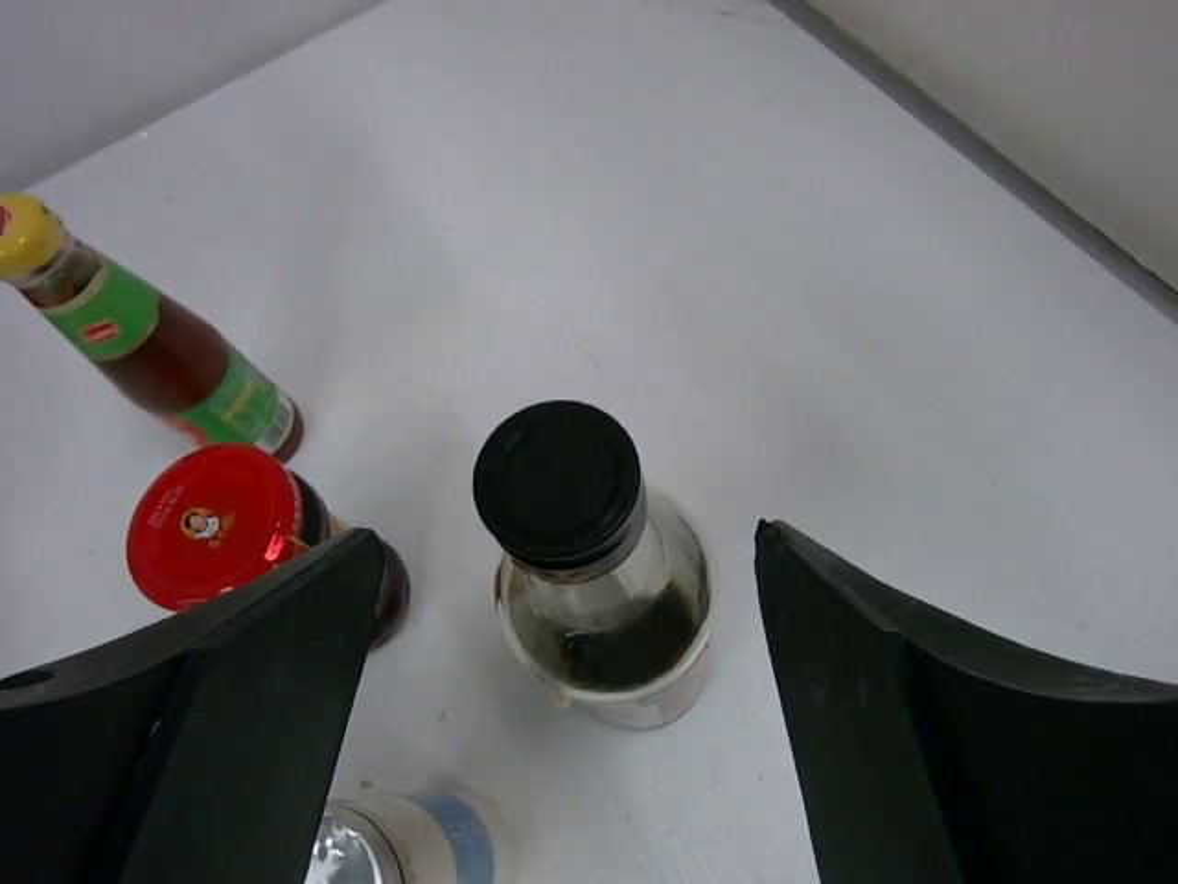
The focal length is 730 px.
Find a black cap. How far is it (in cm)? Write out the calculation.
Position in the image: (558, 474)
Edges: (474, 500), (640, 472)
Apparent size = √((640 − 474)² + (500 − 472)²) = 168 px
Actual size ≈ 3.0 cm
Distance = focal length × actual size / apparent size = 730 × 3.0 / 168 = 13.0 cm
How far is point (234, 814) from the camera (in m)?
0.090
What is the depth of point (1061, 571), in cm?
34.6
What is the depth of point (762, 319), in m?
0.422
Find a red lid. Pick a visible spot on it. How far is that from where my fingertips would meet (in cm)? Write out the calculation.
Where the fingertips would meet: at (567, 541), depth ≈ 14.9 cm
Red lid: at (218, 520), depth ≈ 26.4 cm
Ahead = object depth − fingertip depth = 26.4 − 14.9 = 11.5 cm
Right of the fingertips ≈ -13.2 cm
Down from the fingertips ≈ 0.7 cm
Straight-line distance = √(ahead² + right² + down²) = √(11.5² + (-13.2)² + 0.7²) = 17.5 cm
